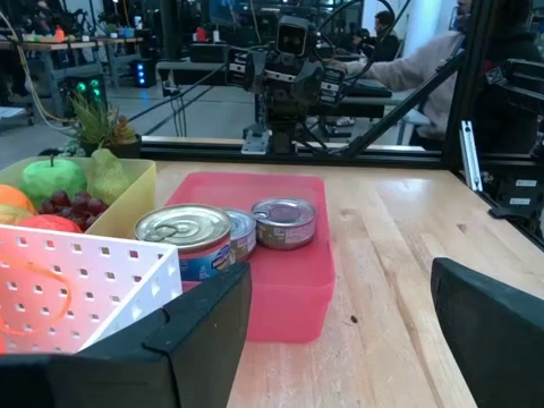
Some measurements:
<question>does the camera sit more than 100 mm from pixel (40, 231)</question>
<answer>Yes</answer>
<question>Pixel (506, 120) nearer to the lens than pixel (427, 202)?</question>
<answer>No</answer>
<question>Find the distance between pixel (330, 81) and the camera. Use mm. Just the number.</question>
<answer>553</answer>
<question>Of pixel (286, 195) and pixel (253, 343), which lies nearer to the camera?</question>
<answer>pixel (253, 343)</answer>
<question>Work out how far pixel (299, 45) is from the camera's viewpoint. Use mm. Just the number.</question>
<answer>538</answer>
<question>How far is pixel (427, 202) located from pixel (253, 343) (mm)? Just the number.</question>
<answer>412</answer>
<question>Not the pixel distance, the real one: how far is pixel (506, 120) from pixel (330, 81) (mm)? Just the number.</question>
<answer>490</answer>
